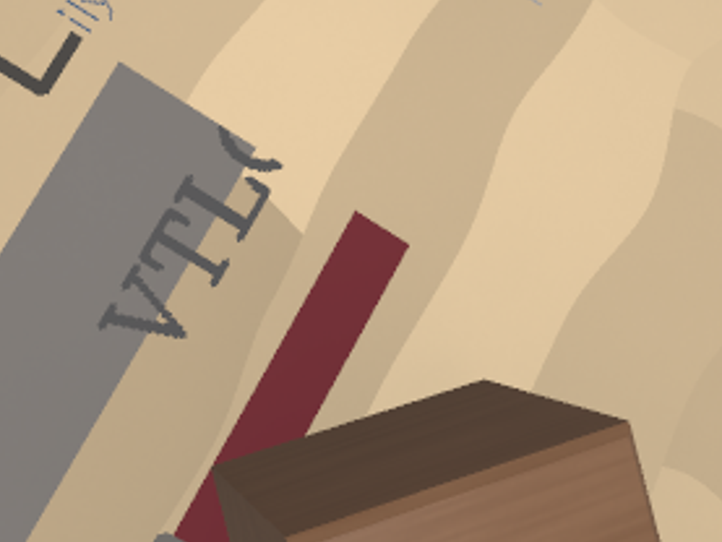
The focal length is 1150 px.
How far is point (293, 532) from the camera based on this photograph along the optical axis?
0.117 m

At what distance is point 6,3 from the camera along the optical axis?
0.454 ft

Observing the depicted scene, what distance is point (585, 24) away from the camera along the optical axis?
0.166 metres

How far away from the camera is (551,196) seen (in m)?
0.165

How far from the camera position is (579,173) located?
0.544ft

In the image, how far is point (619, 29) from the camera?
0.549 ft
